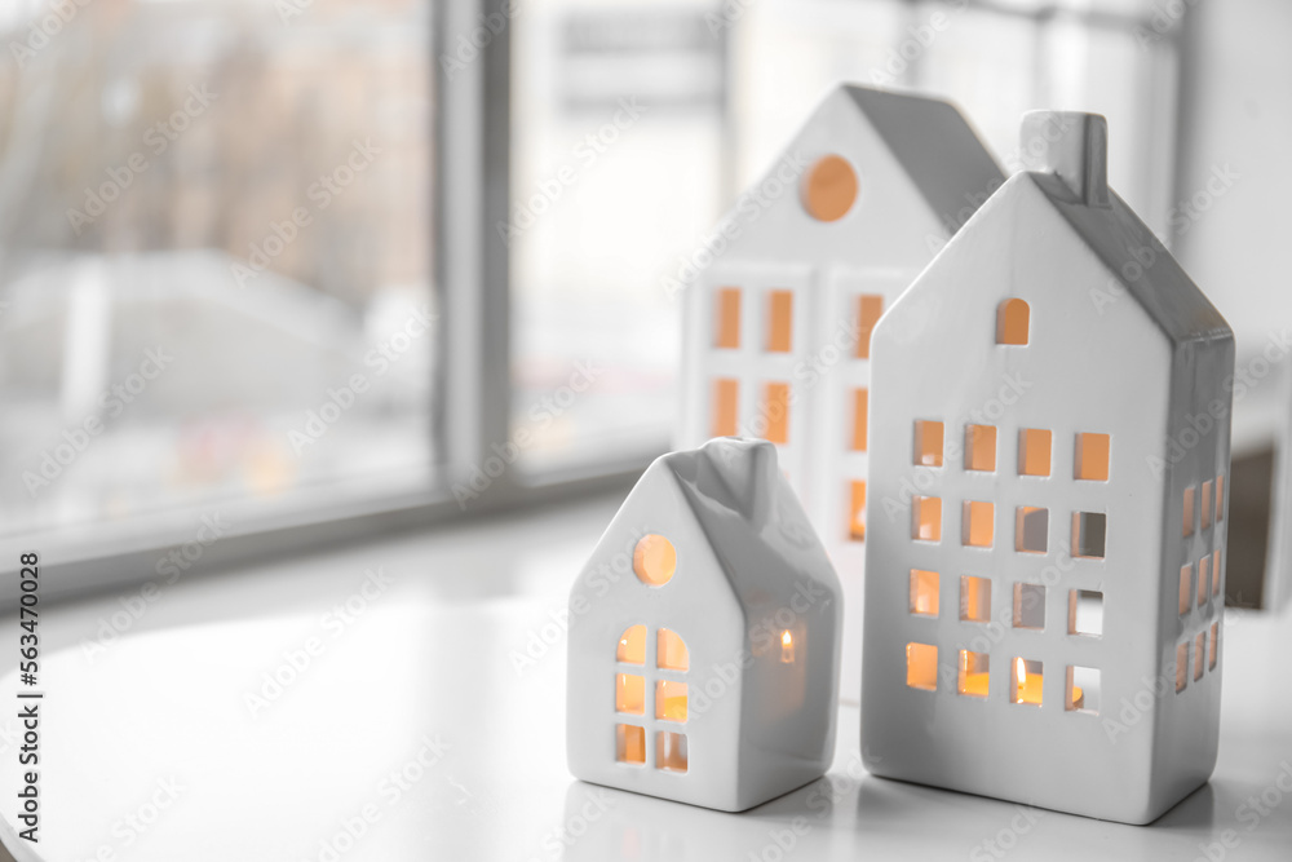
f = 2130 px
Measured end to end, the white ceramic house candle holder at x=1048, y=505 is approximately 19.2 cm.
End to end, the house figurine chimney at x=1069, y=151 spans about 3.4 cm.
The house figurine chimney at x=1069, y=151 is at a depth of 59.7 cm.
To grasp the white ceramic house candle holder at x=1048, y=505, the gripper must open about 9.8 cm.
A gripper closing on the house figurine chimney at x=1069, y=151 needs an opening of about 2.2 cm.
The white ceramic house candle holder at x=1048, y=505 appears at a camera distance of 59.0 cm.
